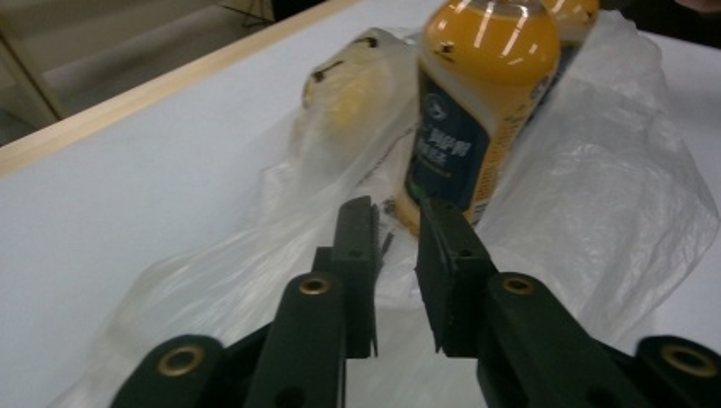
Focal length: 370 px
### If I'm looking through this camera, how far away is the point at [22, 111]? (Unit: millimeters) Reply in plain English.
The point at [22, 111] appears at a camera distance of 1235 millimeters.

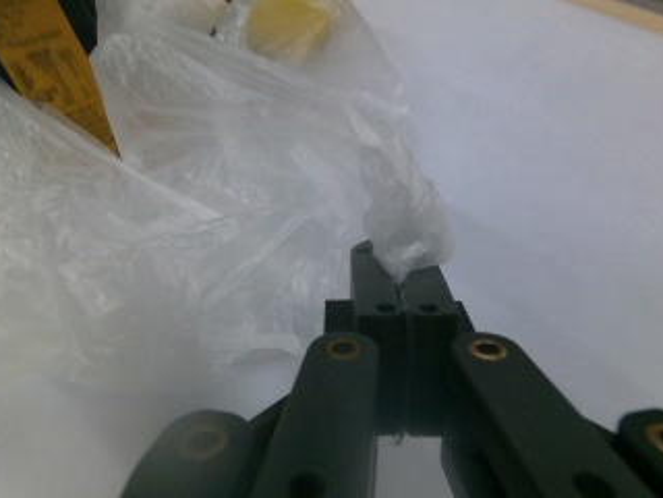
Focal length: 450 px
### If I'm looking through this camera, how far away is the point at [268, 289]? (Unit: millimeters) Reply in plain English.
The point at [268, 289] appears at a camera distance of 153 millimeters.

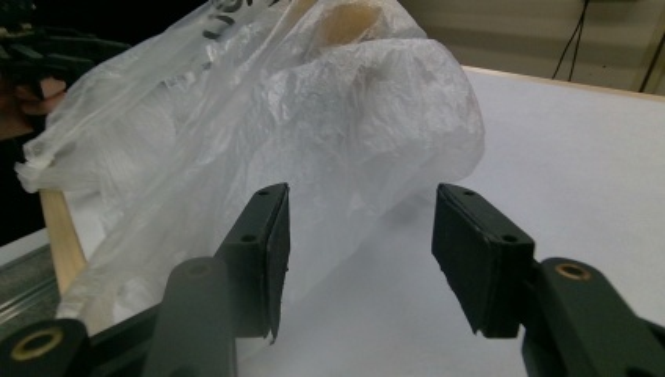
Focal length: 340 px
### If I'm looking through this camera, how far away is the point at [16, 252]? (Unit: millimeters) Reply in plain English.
The point at [16, 252] appears at a camera distance of 1368 millimeters.

